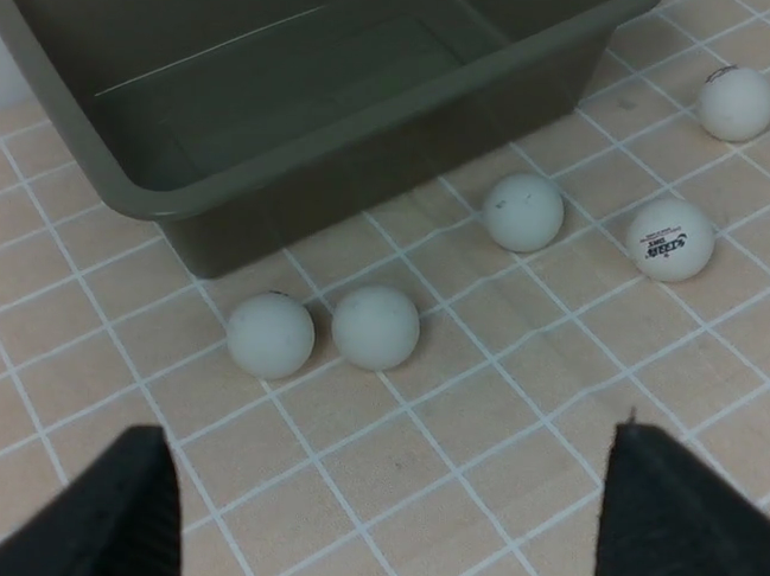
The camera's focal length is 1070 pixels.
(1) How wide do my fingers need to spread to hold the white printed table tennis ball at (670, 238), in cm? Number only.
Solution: 3.8
